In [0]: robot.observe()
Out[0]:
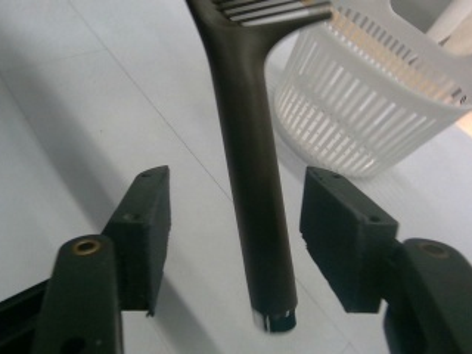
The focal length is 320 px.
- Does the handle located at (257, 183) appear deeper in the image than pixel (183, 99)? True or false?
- false
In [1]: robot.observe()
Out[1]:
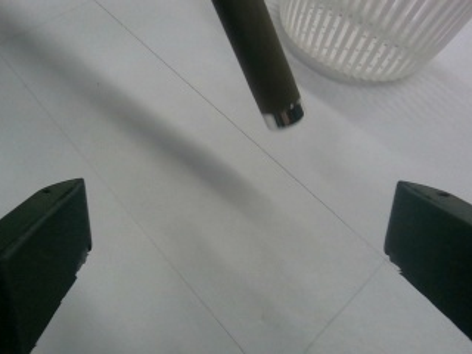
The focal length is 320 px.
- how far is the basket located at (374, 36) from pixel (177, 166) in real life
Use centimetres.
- about 14.9 cm
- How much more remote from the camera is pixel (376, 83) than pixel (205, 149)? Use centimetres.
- about 4.1 cm
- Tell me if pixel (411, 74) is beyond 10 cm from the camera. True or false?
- true
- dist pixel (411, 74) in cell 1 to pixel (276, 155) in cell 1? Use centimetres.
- about 12.6 cm
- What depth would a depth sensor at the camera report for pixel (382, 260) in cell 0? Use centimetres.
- about 7.8 cm
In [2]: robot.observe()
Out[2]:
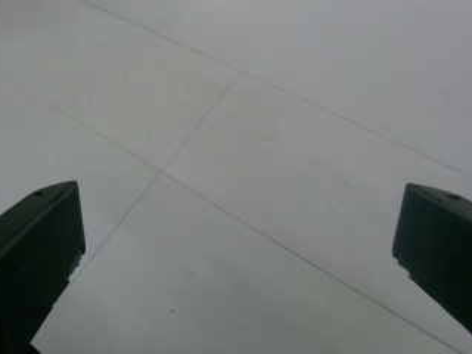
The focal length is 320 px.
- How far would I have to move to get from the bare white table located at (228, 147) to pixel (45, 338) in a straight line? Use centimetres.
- about 14.1 cm
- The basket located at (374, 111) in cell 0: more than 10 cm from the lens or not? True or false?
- true
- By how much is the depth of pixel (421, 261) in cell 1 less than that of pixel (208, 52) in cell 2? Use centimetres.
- 14.9 cm
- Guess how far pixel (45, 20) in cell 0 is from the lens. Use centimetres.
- about 28.3 cm
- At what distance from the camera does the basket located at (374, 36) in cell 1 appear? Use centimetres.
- about 21.1 cm
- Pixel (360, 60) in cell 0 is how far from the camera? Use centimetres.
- about 21.1 cm
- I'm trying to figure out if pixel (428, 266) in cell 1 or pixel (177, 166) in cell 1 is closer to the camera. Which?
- pixel (428, 266) in cell 1
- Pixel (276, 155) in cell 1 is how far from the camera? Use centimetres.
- about 21.3 cm
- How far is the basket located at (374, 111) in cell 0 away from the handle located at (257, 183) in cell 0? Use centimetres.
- about 16.6 cm
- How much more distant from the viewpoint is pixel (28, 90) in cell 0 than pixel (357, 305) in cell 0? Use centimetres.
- about 15.2 cm
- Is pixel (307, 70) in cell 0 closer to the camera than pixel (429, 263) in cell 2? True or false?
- false
